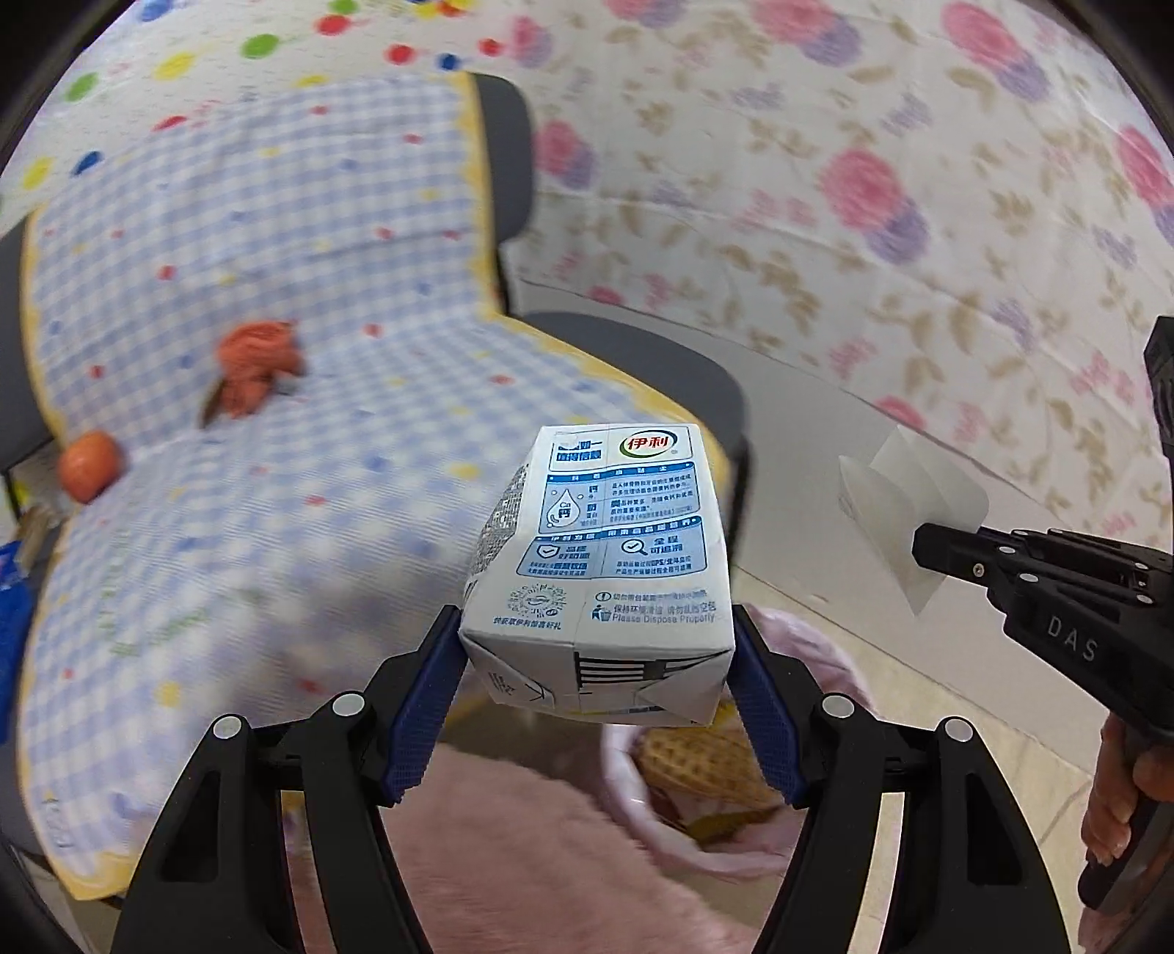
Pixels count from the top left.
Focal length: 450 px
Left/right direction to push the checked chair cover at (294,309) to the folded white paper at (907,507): right.
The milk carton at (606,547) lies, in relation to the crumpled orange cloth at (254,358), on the right side of it in the image.
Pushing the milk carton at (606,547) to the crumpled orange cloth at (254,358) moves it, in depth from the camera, farther
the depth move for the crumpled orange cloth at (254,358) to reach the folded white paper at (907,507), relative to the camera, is closer
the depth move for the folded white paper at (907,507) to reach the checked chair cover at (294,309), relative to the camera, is farther
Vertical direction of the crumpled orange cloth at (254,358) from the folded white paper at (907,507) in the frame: up
